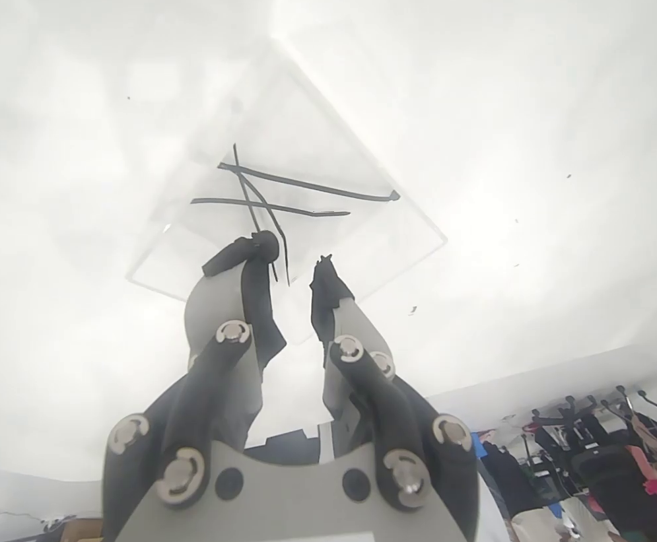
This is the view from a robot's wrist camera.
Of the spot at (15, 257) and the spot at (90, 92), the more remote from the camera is the spot at (15, 257).
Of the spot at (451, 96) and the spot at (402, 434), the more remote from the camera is the spot at (451, 96).
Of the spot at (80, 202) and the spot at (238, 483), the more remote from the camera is the spot at (80, 202).
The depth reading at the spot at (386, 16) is 4.2 in.
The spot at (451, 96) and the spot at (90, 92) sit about 5.5 in from each other.
